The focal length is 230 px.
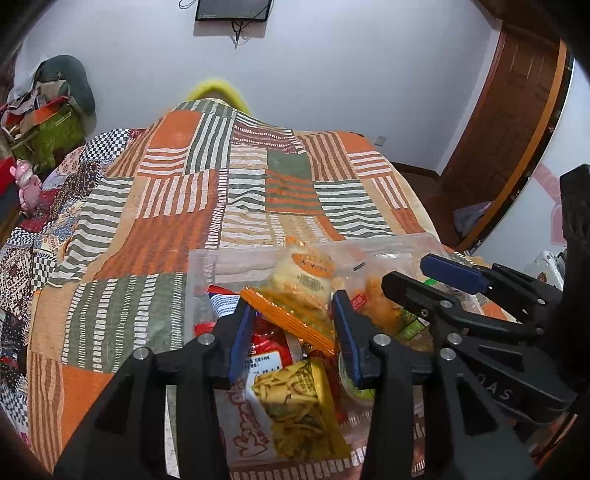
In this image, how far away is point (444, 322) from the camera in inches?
3.33

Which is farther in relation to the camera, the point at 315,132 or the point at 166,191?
the point at 315,132

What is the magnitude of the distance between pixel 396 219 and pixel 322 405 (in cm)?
42.7

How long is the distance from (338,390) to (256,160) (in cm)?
45.4

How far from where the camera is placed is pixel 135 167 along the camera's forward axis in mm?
404

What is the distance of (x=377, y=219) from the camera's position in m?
0.45

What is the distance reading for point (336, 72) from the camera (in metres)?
1.15

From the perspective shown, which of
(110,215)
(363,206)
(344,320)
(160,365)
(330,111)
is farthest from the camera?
(330,111)

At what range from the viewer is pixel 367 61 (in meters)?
1.10

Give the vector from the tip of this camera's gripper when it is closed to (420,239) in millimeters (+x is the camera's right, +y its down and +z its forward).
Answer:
(136, -34, 92)

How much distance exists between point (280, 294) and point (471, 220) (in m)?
1.75

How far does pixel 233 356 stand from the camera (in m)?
0.07

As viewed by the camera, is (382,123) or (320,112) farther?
(382,123)

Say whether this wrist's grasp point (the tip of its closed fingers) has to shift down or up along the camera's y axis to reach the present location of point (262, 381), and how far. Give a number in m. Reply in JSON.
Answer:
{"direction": "down", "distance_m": 0.041}

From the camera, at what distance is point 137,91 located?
905 millimetres

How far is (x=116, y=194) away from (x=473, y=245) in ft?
5.41

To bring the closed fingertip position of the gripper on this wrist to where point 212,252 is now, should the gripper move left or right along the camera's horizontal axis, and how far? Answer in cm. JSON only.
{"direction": "left", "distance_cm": 6.8}

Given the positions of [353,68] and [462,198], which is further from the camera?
[462,198]

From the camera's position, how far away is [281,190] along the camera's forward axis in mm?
456

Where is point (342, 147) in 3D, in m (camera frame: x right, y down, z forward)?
(0.133, -0.259, 0.598)

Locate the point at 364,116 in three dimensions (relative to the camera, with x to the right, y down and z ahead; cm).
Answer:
(50.2, -89.9, 144.7)

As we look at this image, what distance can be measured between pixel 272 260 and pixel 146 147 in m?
0.49

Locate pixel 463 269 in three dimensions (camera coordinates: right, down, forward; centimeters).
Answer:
(12.0, 2.2, 13.0)

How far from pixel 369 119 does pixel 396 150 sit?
0.43 meters

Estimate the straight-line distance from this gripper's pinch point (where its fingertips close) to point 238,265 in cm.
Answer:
6.9

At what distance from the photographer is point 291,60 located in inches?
41.46

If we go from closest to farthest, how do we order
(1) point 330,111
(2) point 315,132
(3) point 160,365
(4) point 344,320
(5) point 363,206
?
(3) point 160,365, (4) point 344,320, (5) point 363,206, (2) point 315,132, (1) point 330,111
